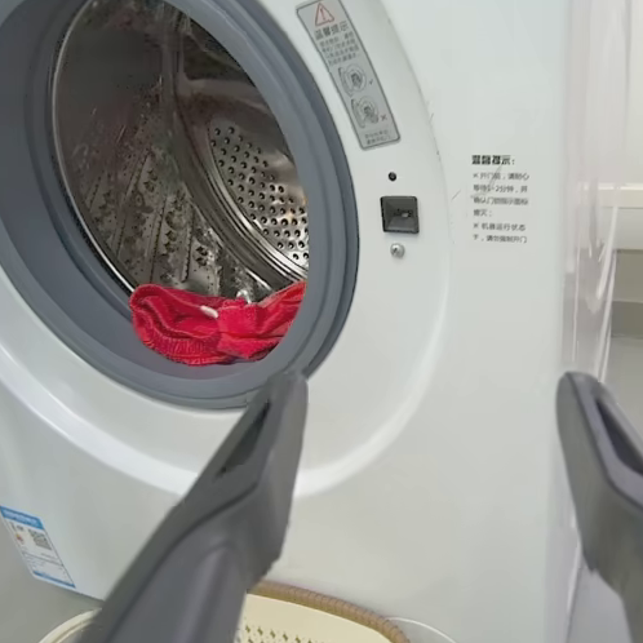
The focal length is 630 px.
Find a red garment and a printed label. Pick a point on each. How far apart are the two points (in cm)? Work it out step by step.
Red garment: at (202, 329), depth ≈ 53.4 cm
Printed label: at (323, 13), depth ≈ 32.5 cm
Gap across the image ≈ 22.2 cm
Depth gap = 53.4 - 32.5 = 20.9 cm
Total distance = √(gap across the image² + depth gap²) = √(22.2² + 20.9²) = 30.5 cm
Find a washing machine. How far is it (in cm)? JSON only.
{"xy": [105, 155], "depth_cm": 65.6}
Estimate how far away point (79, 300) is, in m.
0.521
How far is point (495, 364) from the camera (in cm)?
35.7
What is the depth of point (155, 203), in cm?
73.8
